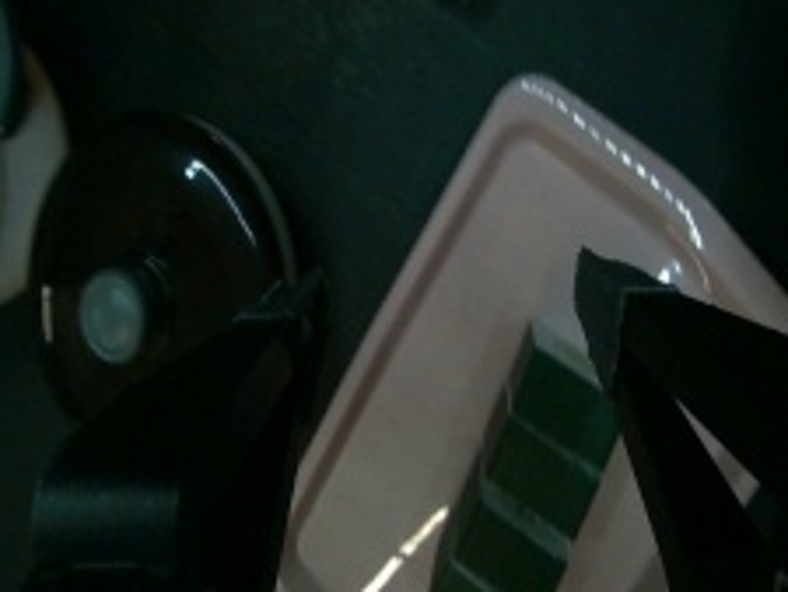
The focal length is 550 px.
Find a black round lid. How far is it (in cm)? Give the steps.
Position in the image: (134, 250)
Edges: (40, 307), (254, 168)
Span in pixels = √((254 − 40)² + (307 − 168)²) = 255 px
Physical span ≈ 9.9 cm
Depth = focal length × physical span / span in pixels = 550 × 9.9 / 255 = 21.4 cm
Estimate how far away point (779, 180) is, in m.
0.200
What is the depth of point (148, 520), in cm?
7.0
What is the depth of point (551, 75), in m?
0.212
